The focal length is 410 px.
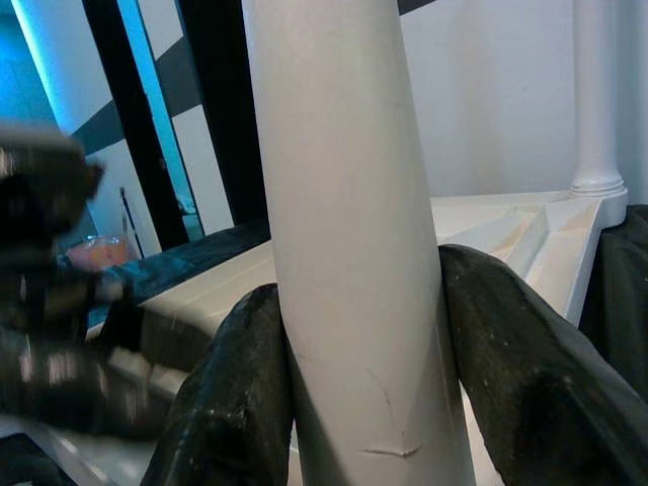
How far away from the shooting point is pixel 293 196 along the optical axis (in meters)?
0.077

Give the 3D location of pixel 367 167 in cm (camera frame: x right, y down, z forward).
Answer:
(0.8, -1.3, 7.3)

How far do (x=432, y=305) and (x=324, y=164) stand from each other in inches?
1.29

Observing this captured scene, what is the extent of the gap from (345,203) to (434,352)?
32 millimetres

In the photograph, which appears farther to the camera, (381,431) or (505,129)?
(505,129)

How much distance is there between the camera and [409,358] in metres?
0.074

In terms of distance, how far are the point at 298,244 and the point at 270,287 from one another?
0.060 ft

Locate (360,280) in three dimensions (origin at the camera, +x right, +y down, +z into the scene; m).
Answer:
(0.006, 0.007, 0.072)

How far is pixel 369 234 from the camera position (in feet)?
0.238

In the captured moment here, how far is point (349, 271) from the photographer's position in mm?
72

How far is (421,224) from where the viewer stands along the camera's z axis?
0.078m

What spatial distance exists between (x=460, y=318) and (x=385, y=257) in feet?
0.058

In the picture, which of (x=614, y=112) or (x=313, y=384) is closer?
(x=313, y=384)

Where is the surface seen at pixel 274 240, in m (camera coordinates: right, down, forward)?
(-0.010, 0.000, 0.083)

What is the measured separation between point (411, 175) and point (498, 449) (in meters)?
0.048

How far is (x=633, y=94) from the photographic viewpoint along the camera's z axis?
434 mm

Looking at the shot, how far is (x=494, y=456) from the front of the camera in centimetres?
6.6

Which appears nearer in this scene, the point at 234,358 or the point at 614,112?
the point at 234,358

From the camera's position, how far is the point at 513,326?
0.205 ft

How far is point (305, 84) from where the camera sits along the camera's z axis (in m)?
0.074
